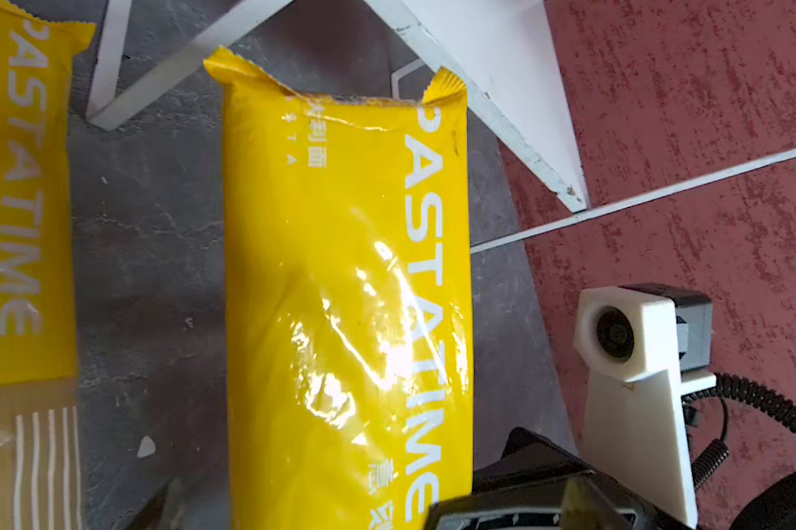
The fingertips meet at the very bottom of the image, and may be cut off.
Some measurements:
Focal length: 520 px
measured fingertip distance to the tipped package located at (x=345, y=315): 63 mm
